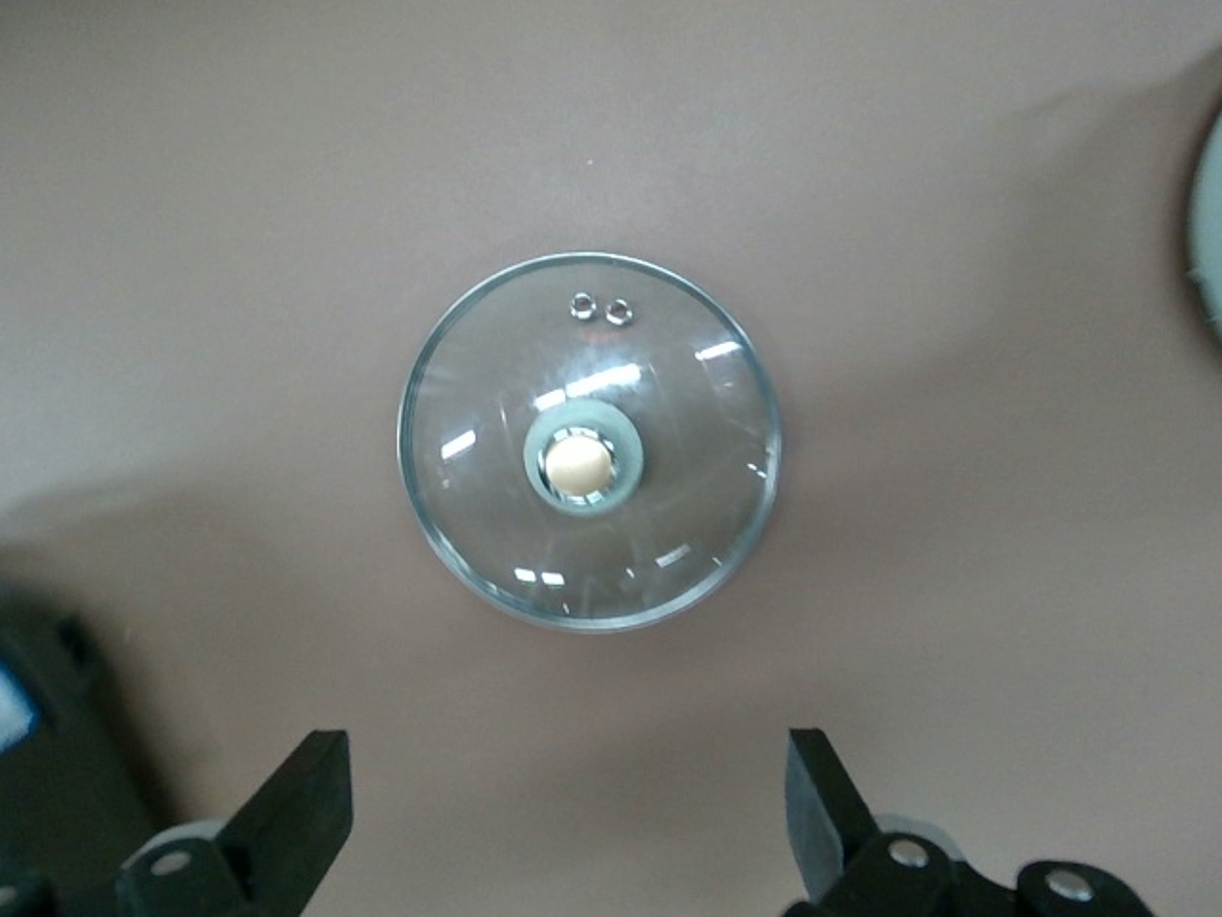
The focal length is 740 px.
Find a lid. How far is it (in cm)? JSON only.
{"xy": [592, 419], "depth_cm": 44.2}
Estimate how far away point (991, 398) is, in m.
0.45
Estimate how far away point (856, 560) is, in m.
0.48
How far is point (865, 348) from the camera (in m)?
0.45
